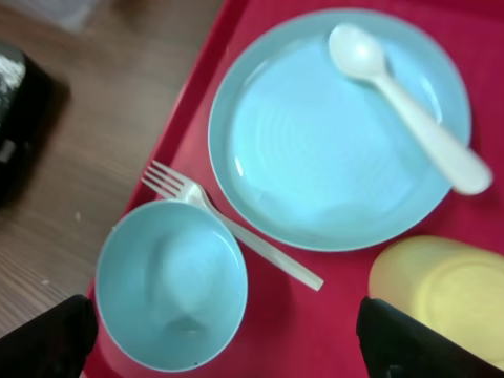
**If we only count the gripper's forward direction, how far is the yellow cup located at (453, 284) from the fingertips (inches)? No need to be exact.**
2 inches

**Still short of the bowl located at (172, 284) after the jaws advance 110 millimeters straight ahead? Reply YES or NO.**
YES

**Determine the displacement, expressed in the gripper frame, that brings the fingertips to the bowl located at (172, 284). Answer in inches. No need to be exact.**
Left 2 inches; down 5 inches; forward 6 inches

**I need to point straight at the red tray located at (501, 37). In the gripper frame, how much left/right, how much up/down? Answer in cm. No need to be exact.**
Right 20 centimeters; up 7 centimeters

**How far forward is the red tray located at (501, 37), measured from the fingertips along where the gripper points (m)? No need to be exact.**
0.20 meters

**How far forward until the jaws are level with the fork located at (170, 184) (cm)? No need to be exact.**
21 centimeters

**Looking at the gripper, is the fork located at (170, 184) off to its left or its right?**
Left

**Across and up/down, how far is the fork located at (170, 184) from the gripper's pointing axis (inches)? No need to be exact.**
Left 2 inches; down 2 inches

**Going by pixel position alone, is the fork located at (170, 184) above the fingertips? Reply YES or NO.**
YES

